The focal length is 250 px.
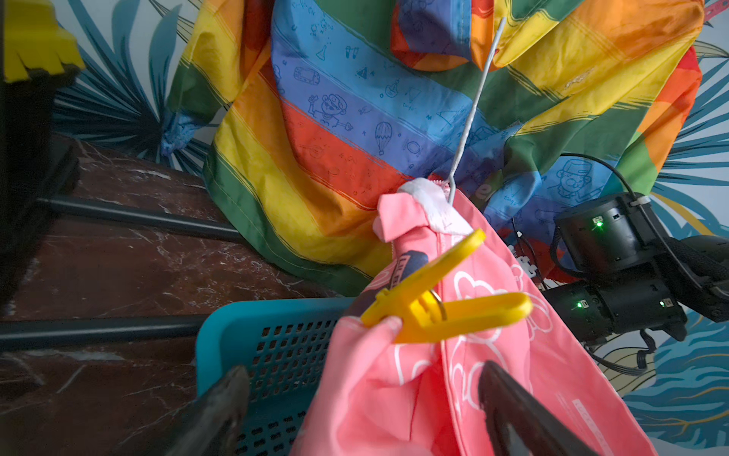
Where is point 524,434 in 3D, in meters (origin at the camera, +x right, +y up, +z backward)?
(0.044, -0.053, -0.069)

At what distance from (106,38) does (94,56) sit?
0.111 ft

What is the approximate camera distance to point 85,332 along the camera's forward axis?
19.7 cm

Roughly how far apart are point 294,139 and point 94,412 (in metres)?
0.289

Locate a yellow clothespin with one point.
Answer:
(439, 307)

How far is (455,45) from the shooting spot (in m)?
0.228

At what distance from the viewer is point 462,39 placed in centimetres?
22.2

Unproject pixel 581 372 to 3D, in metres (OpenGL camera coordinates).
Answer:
(0.162, -0.101, -0.189)

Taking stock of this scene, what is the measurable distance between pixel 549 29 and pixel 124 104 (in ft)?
2.018

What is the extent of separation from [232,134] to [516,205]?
0.385 metres

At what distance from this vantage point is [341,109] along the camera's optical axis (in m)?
0.314

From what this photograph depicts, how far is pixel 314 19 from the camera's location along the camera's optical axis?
0.273m

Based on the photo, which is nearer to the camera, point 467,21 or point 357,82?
point 467,21

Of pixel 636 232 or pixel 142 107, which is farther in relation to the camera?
pixel 142 107

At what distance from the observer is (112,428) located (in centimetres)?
18.7

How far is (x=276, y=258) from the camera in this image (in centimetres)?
39.3

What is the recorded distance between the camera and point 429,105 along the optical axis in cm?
29.5

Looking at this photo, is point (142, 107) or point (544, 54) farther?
point (142, 107)
